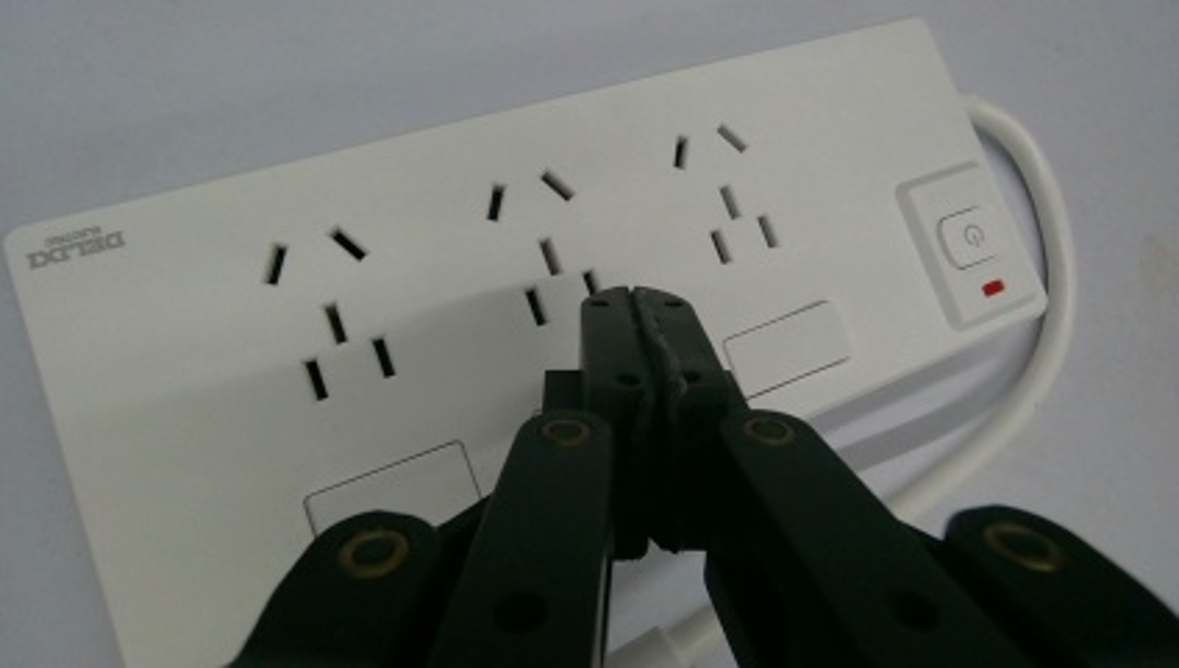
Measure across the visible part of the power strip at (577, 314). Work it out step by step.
Actual span ≈ 20.8 cm
Edge pixels: (69, 461), (996, 194)
Span in the image = sqrt((996 - 69)^2 + (461 - 194)^2) = 965 px
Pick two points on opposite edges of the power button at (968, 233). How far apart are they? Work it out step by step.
Actual span ≈ 1.3 cm
Edge pixels: (958, 212), (982, 260)
Span in the image = sqrt((982 - 958)^2 + (260 - 212)^2) = 54 px
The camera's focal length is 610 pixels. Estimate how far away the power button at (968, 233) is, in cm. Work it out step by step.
Distance from the camera = focal length * actual span / span in the image = 610 * 1.3 / 54 = 14.7 cm
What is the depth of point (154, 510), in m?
0.10
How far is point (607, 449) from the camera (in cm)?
7.0
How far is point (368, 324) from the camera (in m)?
0.12
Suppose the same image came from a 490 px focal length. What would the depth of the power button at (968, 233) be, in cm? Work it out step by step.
Distance from the camera = focal length * actual span / span in the image = 490 * 1.3 / 54 = 11.8 cm
